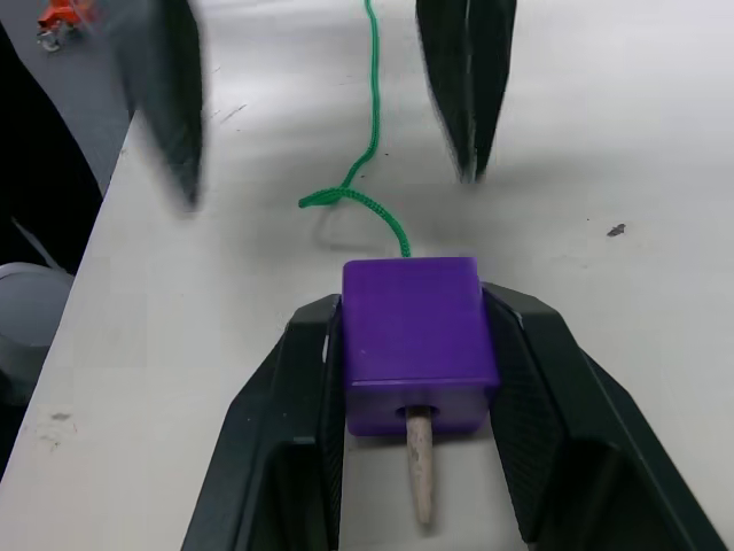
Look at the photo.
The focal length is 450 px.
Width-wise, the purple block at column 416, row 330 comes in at 1 inch.
